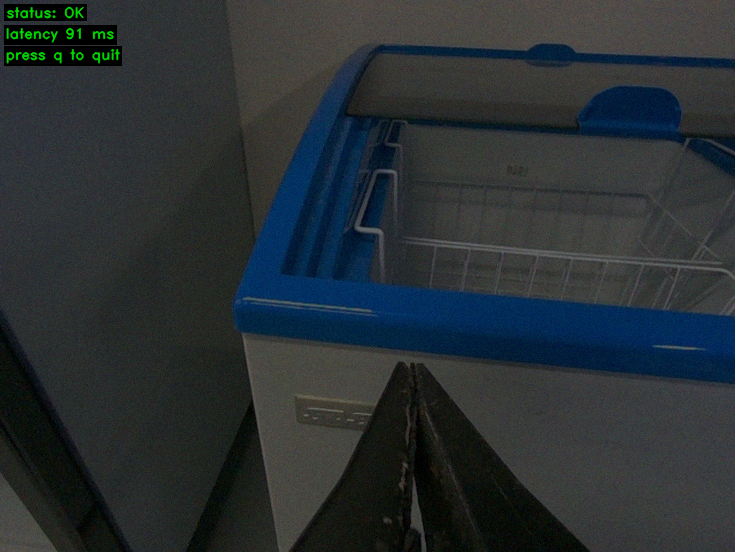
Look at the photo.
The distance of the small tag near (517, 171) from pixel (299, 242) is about 53.0 cm.
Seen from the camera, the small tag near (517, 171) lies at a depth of 70.7 cm.
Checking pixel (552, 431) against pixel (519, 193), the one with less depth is pixel (552, 431).
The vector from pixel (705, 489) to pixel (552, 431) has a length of 10.3 cm.
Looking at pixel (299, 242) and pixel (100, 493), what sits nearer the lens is pixel (299, 242).
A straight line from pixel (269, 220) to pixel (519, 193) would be 54.9 cm long.
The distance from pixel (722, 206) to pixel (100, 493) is 79.7 cm.
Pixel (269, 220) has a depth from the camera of 27.9 cm.
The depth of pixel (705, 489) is 26.5 cm.
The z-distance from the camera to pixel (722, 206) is 54.9 cm.
